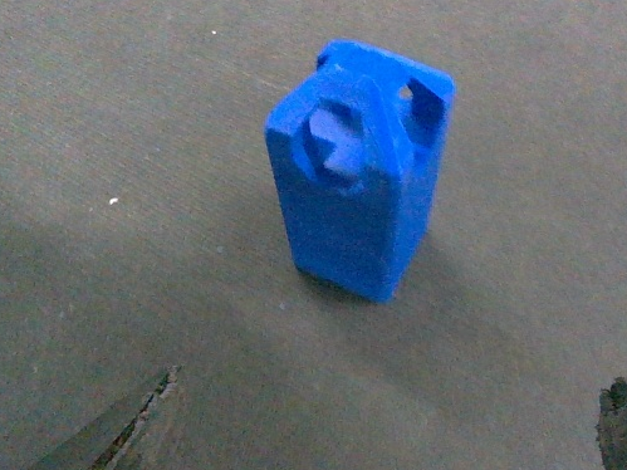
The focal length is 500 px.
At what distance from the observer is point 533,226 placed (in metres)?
0.215

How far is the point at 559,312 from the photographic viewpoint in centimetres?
19.3

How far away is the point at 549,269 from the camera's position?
0.666ft

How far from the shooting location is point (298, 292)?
20.7 centimetres

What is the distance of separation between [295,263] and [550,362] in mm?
106

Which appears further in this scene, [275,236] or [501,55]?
[501,55]

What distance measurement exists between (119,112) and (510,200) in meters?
0.199

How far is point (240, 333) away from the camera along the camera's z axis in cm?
20.0

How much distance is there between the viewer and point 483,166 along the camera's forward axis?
23.5 centimetres

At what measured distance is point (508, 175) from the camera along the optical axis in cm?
23.1

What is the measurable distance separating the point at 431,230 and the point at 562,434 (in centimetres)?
9.5

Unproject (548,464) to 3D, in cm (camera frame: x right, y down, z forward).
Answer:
(8.1, 7.9, 16.3)

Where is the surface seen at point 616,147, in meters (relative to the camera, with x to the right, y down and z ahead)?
(0.146, -0.043, 0.236)

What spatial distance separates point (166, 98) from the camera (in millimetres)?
273

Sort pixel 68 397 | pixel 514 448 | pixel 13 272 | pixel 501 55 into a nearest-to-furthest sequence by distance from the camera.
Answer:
pixel 514 448
pixel 68 397
pixel 13 272
pixel 501 55

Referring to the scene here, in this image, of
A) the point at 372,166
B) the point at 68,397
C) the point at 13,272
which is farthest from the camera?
the point at 13,272

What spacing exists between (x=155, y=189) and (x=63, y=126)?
68mm

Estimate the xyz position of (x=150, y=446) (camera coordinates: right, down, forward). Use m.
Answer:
(-0.026, 0.034, 0.081)

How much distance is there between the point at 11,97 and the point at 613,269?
0.308 m

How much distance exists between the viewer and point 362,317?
19.8 cm

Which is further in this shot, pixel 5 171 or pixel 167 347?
pixel 5 171

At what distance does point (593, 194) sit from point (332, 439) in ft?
0.521
